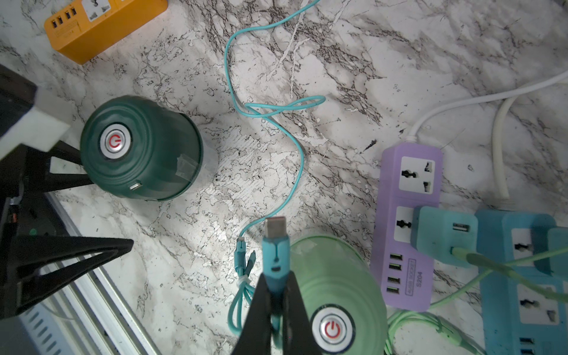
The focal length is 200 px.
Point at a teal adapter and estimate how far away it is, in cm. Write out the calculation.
Position in the image: (442, 236)
Edge pixels: (439, 260), (448, 210)
Size in the image = √((448 - 439)² + (260 - 210)²) = 51 px
Real size ≈ 3.9 cm
Distance from the camera = focal length × real size / size in the image = 200 × 3.9 / 51 = 15.3 cm
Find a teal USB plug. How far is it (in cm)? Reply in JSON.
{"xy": [275, 245], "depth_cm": 7.7}
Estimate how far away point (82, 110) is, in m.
0.29
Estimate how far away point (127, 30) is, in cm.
28.7
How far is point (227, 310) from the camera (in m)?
0.25
